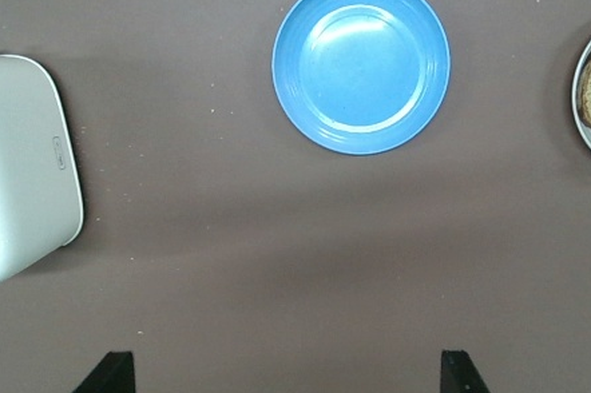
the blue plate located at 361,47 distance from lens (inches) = 23
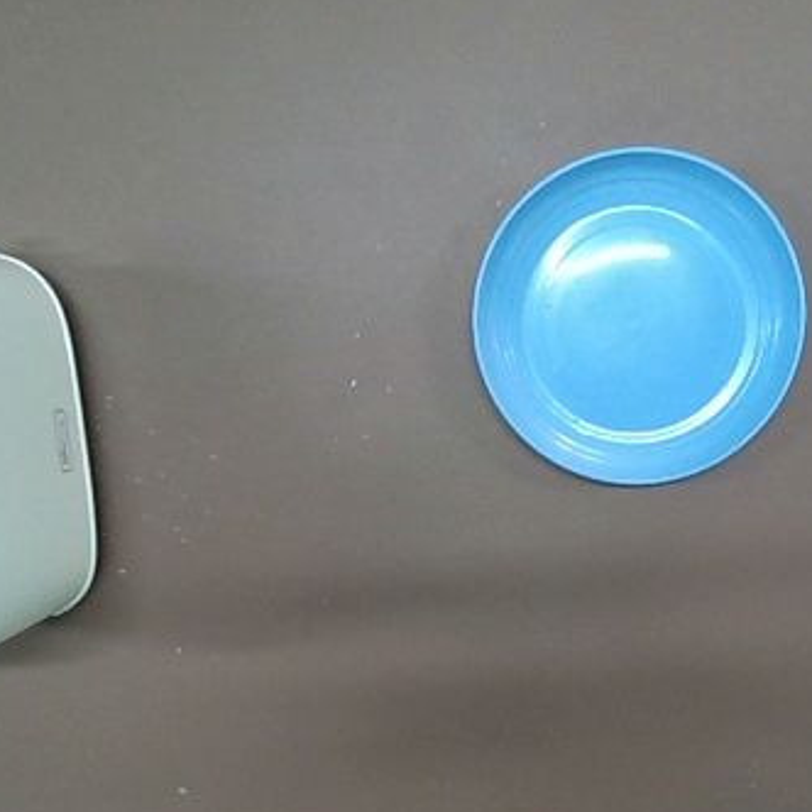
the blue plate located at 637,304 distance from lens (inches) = 23
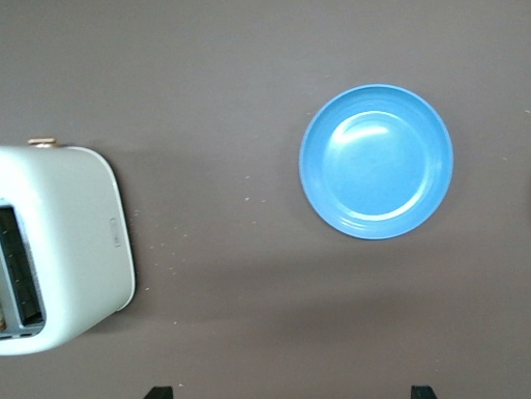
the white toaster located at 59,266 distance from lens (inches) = 16
